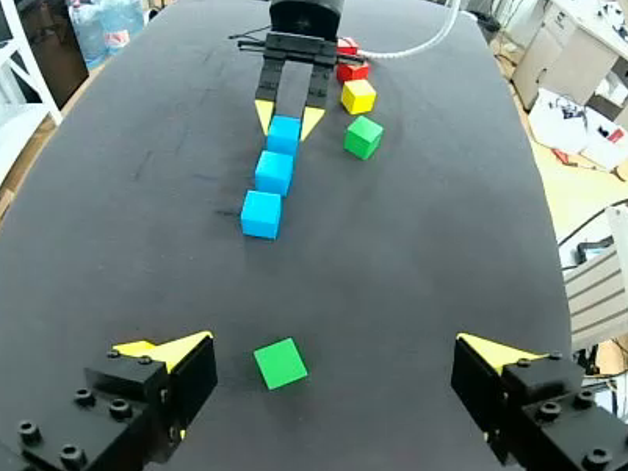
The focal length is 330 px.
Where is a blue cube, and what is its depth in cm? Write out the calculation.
Pixel: (260, 212)
Endpoints: (257, 237), (264, 193)
Apparent size = sqrt((264 - 257)**2 + (237 - 193)**2) = 45 px
Real size ~ 3.9 cm
Distance = focal length * real size / apparent size = 330 * 3.9 / 45 = 28.6 cm
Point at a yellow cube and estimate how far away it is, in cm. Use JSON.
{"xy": [357, 93], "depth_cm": 37.7}
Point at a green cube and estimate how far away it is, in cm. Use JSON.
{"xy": [281, 363], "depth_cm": 21.9}
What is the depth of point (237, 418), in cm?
21.6
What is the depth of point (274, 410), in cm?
22.4
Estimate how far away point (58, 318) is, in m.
0.221
